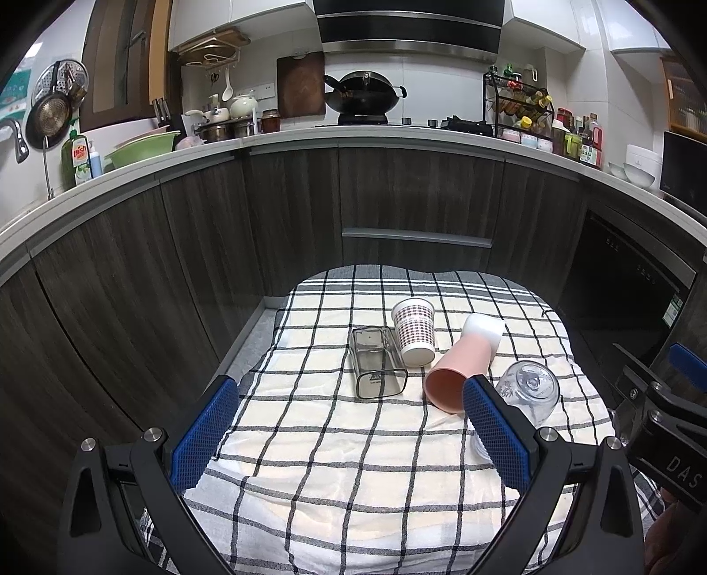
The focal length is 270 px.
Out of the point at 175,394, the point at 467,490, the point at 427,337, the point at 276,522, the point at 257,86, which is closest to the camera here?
the point at 276,522

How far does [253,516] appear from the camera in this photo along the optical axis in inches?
8.19

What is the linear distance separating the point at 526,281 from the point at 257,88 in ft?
5.674

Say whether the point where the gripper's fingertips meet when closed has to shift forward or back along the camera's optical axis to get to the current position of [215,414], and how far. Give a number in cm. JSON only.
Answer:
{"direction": "back", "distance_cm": 4.8}

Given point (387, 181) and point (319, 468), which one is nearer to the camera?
point (319, 468)

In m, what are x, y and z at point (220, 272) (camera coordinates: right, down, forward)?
(-0.464, -0.101, 0.889)

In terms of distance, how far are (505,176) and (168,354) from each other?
1.238 m

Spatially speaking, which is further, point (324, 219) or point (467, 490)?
point (324, 219)

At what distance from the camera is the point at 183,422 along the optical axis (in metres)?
0.071

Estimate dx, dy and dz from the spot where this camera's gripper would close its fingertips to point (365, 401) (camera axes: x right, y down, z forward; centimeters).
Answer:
(2.0, 10.2, 22.0)

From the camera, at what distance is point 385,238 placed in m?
1.016

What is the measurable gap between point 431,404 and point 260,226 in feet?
3.226

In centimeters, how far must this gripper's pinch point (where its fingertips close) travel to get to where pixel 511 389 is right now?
18.2

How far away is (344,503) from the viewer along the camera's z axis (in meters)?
0.231

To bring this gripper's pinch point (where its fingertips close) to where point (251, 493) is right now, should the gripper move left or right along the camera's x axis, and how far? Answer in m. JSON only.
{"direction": "left", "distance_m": 0.109}

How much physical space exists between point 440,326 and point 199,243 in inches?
28.67

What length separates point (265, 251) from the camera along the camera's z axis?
1.133 metres

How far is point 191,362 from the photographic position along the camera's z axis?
0.745 meters

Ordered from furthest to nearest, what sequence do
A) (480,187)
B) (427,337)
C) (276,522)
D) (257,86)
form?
(257,86), (480,187), (427,337), (276,522)

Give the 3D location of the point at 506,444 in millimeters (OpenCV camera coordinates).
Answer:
(49, 46, 67)

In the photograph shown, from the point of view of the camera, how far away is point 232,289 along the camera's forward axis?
0.979m

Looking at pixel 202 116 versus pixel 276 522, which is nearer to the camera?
pixel 276 522

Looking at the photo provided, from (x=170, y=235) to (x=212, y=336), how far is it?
1.295 feet

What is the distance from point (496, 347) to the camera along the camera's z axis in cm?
36.2

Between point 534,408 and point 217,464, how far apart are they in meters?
0.352

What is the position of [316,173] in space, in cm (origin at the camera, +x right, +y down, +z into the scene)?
(-12.4, -46.2, 90.6)

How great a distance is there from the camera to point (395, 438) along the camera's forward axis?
301mm
